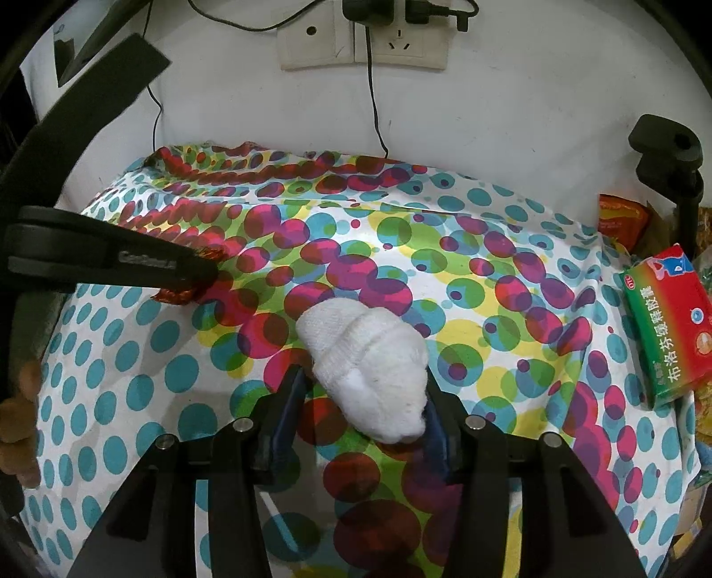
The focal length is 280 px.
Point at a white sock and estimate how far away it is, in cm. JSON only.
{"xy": [369, 358], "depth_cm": 9.8}
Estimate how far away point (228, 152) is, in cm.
30.9
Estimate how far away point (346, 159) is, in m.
0.269
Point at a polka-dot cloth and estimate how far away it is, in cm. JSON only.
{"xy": [510, 290], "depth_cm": 15.9}
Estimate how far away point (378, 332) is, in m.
0.102
